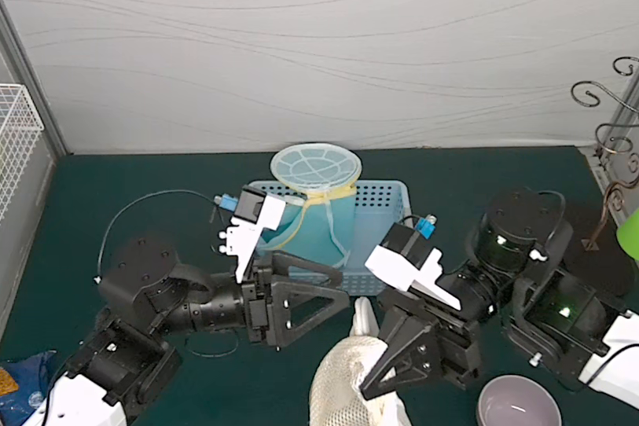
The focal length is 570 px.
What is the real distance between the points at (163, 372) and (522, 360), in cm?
32.7
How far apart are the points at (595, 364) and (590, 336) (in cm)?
2.4
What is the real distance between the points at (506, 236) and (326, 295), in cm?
17.7
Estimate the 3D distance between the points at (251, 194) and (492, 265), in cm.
23.4
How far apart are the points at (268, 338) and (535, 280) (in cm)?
24.5
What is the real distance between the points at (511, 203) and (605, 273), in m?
0.647
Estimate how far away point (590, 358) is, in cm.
47.9
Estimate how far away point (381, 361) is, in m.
0.489
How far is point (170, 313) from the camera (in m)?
0.552
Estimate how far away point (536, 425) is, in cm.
83.2
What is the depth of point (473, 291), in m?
0.521
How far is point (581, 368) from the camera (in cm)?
49.1
